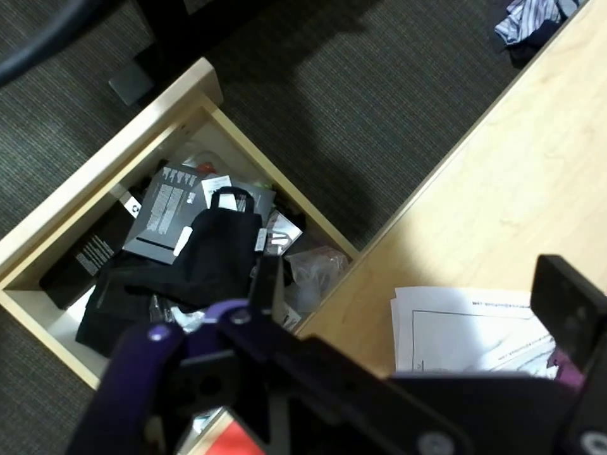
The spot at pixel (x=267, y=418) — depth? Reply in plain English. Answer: It's about 10.1 cm away.
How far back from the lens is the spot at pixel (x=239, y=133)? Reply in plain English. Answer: 58.8 cm.
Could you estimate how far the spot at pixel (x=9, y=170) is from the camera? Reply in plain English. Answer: Around 115.8 cm.
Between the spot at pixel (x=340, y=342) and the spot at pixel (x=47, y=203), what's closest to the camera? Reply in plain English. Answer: Looks like the spot at pixel (x=340, y=342).
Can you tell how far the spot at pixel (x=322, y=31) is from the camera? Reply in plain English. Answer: 124.2 cm from the camera.
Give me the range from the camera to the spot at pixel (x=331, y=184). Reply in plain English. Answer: I'd estimate 123.8 cm.
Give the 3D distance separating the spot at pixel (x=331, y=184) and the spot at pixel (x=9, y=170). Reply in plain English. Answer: Estimated: 79.1 cm.
